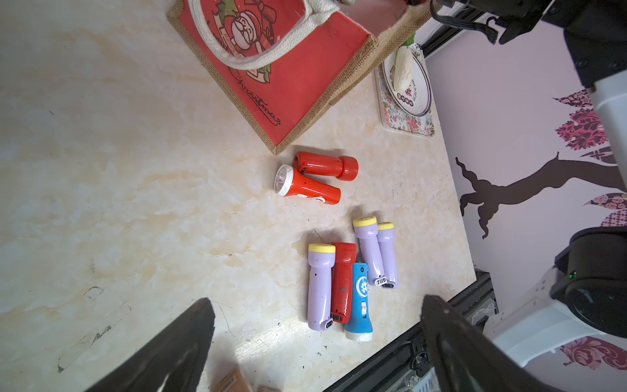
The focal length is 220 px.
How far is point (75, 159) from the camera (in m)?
0.249
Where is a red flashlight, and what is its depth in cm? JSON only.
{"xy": [310, 164], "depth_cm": 37.8}
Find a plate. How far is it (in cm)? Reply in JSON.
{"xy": [414, 100], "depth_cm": 63.6}
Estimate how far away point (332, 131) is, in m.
0.463
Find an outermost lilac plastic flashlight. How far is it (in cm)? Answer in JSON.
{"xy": [321, 255], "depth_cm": 34.9}
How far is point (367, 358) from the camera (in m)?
0.409
